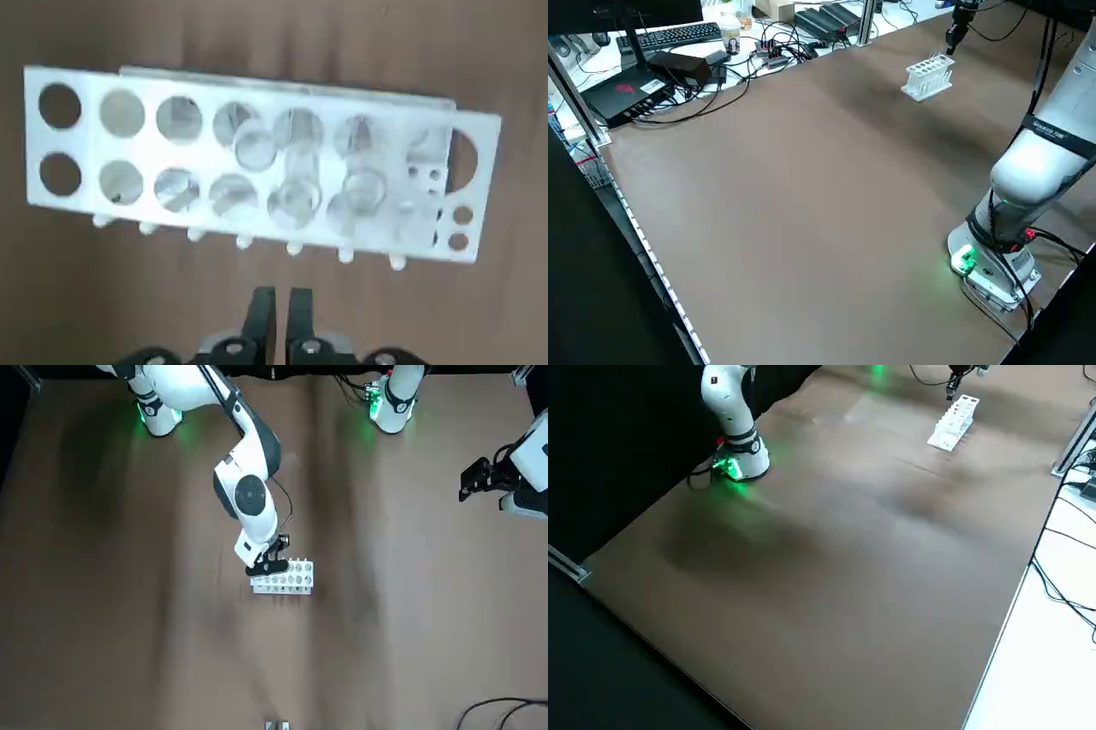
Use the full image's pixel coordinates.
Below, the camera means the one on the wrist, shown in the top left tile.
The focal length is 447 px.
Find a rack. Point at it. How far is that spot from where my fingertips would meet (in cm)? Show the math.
Where the fingertips would meet: at (284, 309), depth ≈ 15.6 cm
Rack: at (208, 158), depth ≈ 20.6 cm
Forward = object depth − fingertip depth = 20.6 − 15.6 = 5.0 cm
Right of the fingertips ≈ -3.8 cm
Down from the fingertips ≈ -5.2 cm
Straight-line distance = √(forward² + right² + down²) = √(5.0² + (-3.8)² + (-5.2)²) = 8.2 cm
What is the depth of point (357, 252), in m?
0.311
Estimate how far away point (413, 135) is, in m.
0.196
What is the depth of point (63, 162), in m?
0.309
